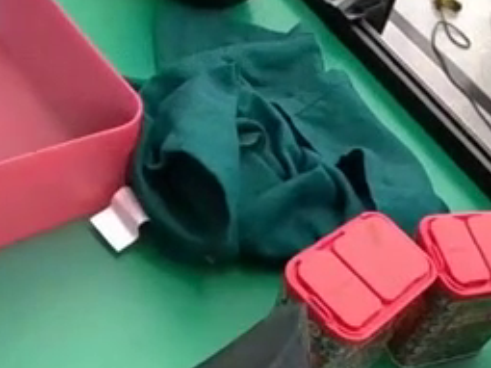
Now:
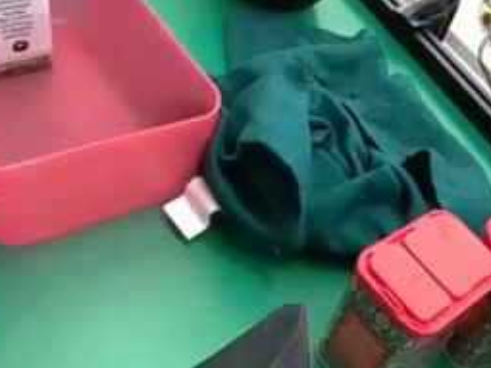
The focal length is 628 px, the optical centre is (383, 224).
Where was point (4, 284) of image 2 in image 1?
out of view
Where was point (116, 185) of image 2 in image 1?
[35, 201]
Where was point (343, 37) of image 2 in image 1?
[277, 33]
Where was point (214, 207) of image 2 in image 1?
[143, 217]
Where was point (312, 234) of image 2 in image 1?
[245, 240]
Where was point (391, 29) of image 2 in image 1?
[328, 23]
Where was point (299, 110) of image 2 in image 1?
[225, 115]
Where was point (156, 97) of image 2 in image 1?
[76, 106]
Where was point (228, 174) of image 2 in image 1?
[154, 183]
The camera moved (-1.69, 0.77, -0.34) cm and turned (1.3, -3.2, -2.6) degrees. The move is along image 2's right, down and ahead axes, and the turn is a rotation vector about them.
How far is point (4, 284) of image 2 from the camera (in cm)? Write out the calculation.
In image 1: out of view, so can't triangulate
Depth ≈ 29.8 cm
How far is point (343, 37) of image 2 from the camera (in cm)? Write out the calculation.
In image 1: (277, 33)
Lens distortion: small
Without the rotation = (277, 33) rotated by (-1.3, 3.2, 2.6) degrees = (322, 46)
Disparity in x = 322 - 343 = -21 px
Pixels from centre = 322 - 383 = -61 px
Depth = (focal length * move right - pixels from centre * move ahead) / disparity = (628 * (-1.69) - (-61) * (-0.34)) / (-21) = (-1061.32 - 20.74) / (-21) = -1082.06 / (-21) = 51.5 cm
